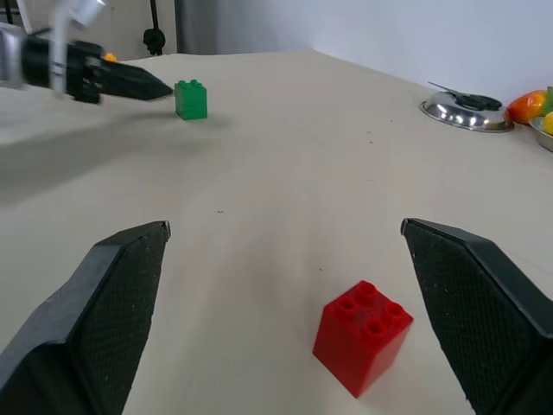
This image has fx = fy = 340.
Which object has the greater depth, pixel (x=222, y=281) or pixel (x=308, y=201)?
Pixel (x=308, y=201), by depth.

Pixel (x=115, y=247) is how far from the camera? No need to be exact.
Somewhere near 73 mm.

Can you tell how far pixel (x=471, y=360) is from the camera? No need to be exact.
Pixel (x=471, y=360) sits about 70 mm away.

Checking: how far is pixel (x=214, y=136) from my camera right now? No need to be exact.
Pixel (x=214, y=136) sits about 418 mm away.

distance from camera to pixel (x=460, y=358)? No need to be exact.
I'd estimate 73 mm.

